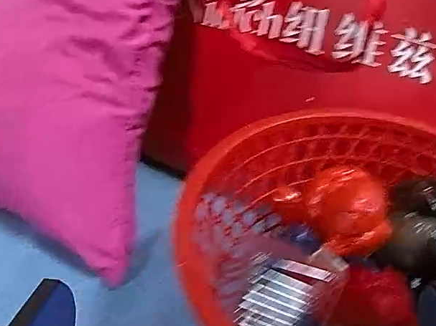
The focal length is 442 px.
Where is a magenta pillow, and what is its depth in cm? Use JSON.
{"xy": [72, 79], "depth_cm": 32.4}
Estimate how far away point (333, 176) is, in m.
0.274
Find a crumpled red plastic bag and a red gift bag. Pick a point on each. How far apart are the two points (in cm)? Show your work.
Crumpled red plastic bag: pixel (349, 205), depth: about 25.0 cm
Red gift bag: pixel (353, 15), depth: about 31.4 cm
Difference across the image: about 13.8 cm
Depth difference = 31.4 - 25.0 = 6.4 cm
Total distance = sqrt(difference across the image^2 + depth difference^2) = sqrt(13.8^2 + 6.4^2) = 15.2 cm
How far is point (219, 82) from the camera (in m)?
0.403
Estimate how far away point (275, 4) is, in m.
0.351
